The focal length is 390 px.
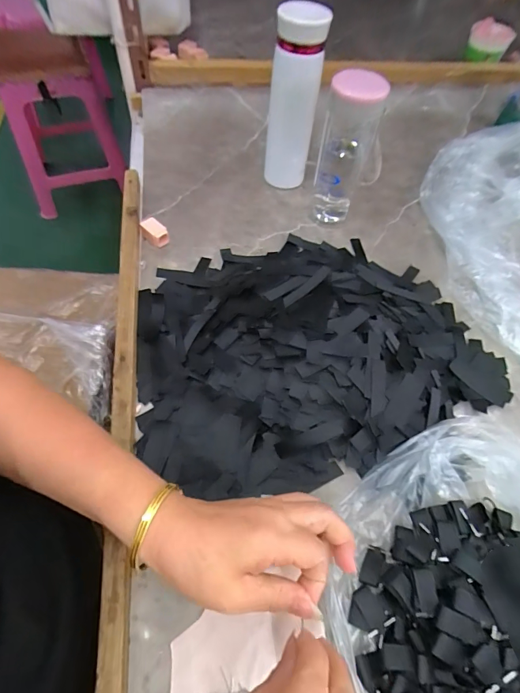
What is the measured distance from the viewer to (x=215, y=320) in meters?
0.44

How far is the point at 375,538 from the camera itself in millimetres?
354

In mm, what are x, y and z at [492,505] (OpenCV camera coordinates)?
(223, 152, 370)

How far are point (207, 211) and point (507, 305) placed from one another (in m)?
0.43

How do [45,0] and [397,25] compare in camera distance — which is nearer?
[45,0]

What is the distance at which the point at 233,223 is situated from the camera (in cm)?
57.4

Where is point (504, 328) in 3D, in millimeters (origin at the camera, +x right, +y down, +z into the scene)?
(301, -22, 476)

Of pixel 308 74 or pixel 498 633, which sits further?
pixel 308 74

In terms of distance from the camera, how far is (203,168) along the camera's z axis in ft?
2.08

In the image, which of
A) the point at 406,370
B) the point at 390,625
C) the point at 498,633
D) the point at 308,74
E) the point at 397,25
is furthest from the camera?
the point at 397,25

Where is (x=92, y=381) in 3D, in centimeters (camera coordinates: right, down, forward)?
(-27.6, 5.7, 63.6)

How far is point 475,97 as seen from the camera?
2.549 ft

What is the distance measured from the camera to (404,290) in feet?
1.71

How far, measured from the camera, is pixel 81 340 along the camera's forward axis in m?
0.67

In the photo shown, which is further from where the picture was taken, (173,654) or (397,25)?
(397,25)

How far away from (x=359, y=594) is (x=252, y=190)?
0.55 m

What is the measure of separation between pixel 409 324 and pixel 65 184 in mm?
1504

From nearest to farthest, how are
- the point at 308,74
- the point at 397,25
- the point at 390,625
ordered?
the point at 390,625 < the point at 308,74 < the point at 397,25

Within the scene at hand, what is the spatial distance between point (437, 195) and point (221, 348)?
433mm

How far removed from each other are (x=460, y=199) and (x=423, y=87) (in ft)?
1.15

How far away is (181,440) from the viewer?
0.38 meters

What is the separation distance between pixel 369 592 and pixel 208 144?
678mm

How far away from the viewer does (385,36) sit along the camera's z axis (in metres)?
1.04
